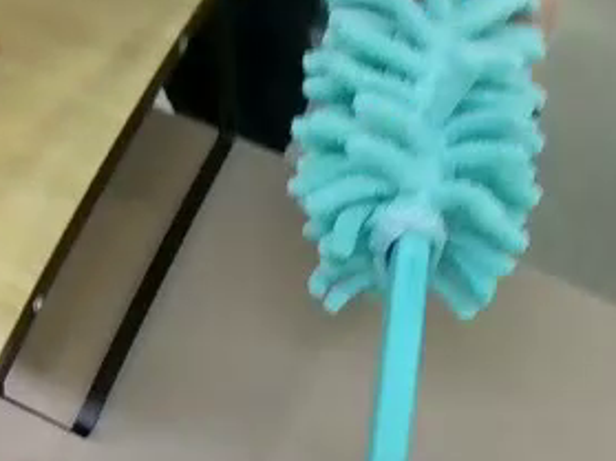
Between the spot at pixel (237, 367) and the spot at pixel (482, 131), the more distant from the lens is the spot at pixel (237, 367).
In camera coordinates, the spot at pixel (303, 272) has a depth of 46.5 cm.
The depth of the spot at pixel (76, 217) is 30.7 cm.
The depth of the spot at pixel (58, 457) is 42.3 cm.
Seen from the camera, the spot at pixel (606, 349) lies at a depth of 46.0 cm.
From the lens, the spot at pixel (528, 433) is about 44.0 cm away.
